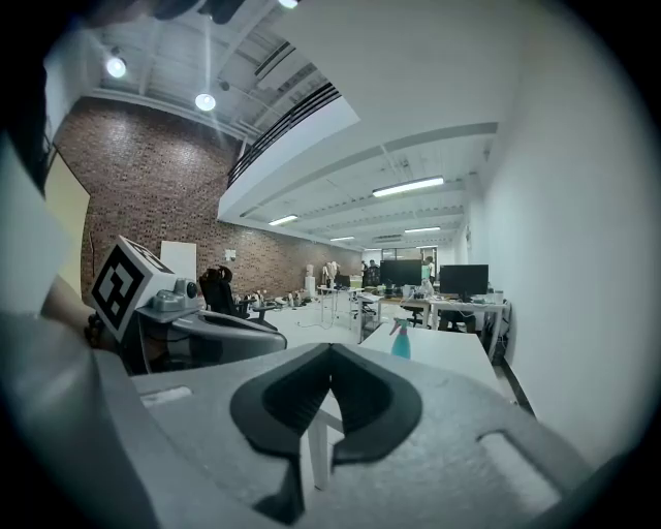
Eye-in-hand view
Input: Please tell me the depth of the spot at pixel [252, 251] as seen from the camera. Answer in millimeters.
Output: 4277 mm
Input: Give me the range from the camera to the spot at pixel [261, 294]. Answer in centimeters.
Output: 422.1 cm
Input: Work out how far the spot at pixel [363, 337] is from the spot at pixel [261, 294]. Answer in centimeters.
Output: 320.2 cm
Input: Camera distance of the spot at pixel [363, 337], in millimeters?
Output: 2239 mm
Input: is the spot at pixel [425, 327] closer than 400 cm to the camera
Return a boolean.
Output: true
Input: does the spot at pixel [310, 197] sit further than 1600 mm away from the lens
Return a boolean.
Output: true
